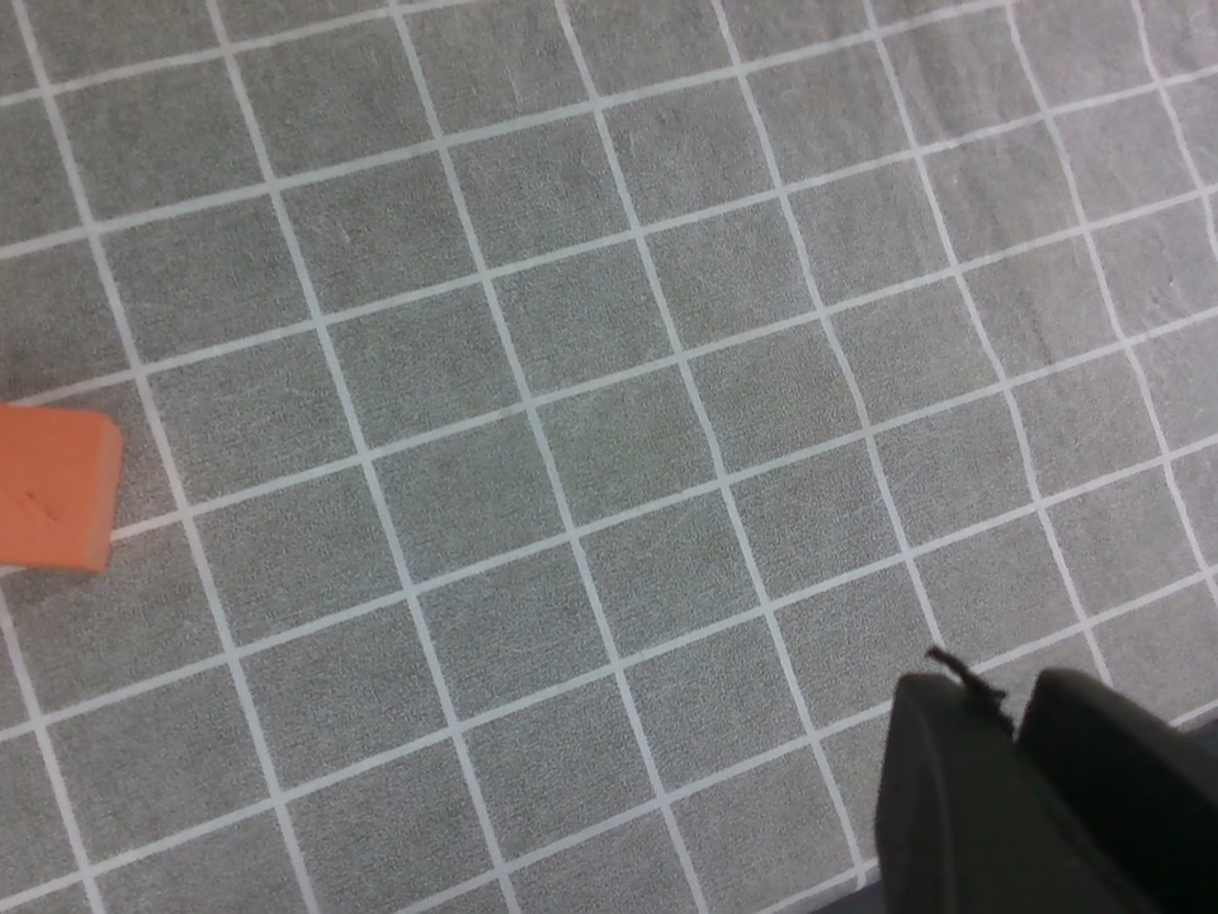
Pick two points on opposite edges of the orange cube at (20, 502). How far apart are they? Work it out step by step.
True size ≈ 3.6 cm
Endpoints: (14, 564), (30, 407)
Size in pixels = √((30 - 14)² + (564 - 407)²) = 158 px
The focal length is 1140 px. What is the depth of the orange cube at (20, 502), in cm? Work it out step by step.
Depth = focal length × true size / size in pixels = 1140 × 3.6 / 158 = 26.0 cm
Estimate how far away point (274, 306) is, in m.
0.32
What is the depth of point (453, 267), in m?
0.33
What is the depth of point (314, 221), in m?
0.32
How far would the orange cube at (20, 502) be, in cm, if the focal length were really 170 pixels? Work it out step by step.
Depth = focal length × true size / size in pixels = 170 × 3.6 / 158 = 3.9 cm
